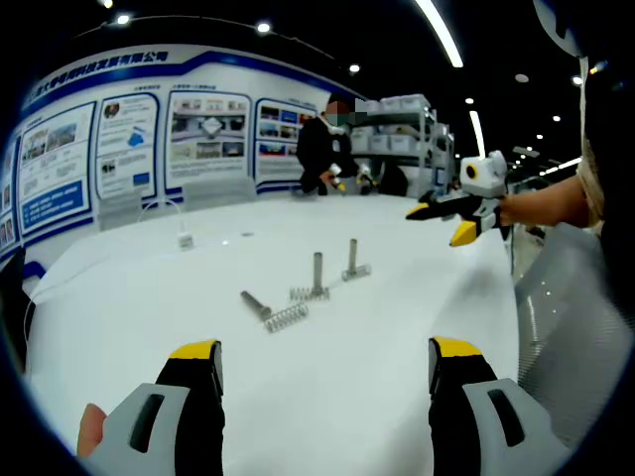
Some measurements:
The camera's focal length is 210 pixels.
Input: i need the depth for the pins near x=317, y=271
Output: 10.6 in
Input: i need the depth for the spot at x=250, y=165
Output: 85.3 in
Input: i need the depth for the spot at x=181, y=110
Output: 55.0 in
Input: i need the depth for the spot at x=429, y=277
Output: 12.9 in
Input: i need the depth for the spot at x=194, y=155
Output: 66.2 in
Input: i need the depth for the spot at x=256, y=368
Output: 6.2 in
